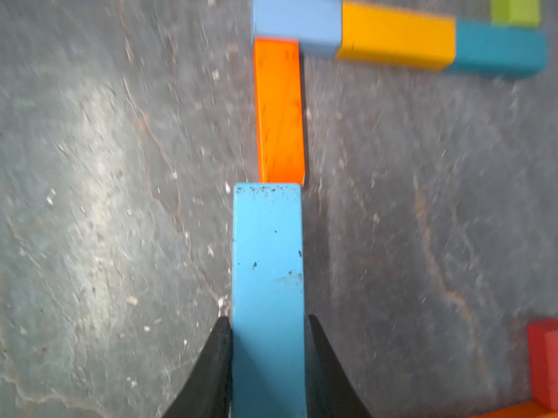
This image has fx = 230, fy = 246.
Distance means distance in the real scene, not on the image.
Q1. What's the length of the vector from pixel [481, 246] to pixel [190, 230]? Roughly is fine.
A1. The straight-line distance between pixel [481, 246] and pixel [190, 230] is 234 mm.

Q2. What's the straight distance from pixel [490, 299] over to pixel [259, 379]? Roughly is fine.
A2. The 3D distance between pixel [490, 299] and pixel [259, 379] comes to 222 mm.

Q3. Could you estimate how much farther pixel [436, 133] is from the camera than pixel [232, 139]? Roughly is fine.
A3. Seen from the camera, pixel [436, 133] lies further off than pixel [232, 139] by about 36 mm.

